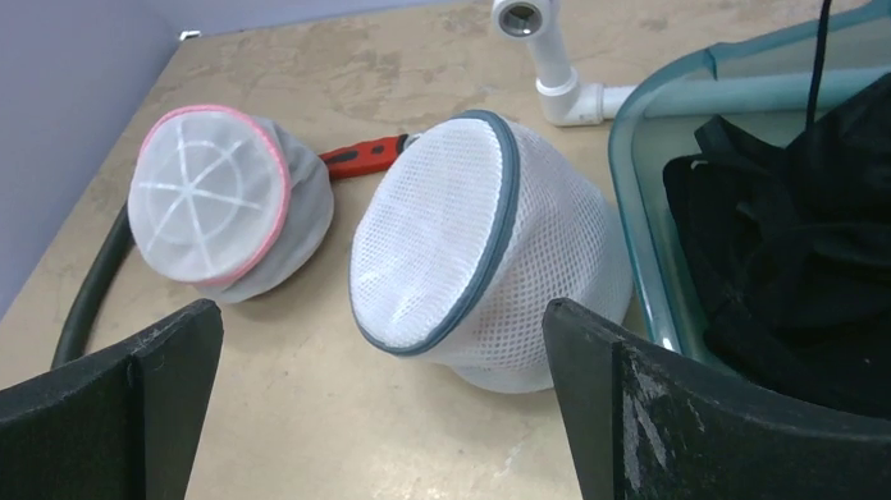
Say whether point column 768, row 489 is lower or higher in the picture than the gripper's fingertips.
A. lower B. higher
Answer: A.
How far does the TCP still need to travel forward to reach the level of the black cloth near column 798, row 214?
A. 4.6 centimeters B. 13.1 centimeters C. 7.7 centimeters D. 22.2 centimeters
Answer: B.
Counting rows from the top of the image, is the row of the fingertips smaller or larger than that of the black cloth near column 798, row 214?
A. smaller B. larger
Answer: B.
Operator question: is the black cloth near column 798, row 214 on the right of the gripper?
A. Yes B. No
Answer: A.
